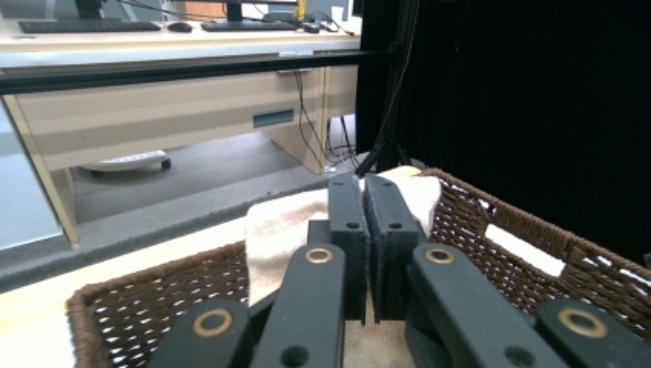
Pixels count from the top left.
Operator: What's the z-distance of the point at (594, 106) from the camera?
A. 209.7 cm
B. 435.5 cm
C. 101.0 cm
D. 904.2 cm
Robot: C
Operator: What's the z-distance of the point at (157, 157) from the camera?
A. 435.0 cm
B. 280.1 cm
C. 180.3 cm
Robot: C
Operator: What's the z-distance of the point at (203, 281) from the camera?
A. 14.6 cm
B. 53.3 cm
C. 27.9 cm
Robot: C
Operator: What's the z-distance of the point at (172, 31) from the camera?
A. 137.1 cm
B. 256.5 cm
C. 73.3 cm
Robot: A
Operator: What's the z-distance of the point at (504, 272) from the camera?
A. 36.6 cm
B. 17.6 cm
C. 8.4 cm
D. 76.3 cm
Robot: A
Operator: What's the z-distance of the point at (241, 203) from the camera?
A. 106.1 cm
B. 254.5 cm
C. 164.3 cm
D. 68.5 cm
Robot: C
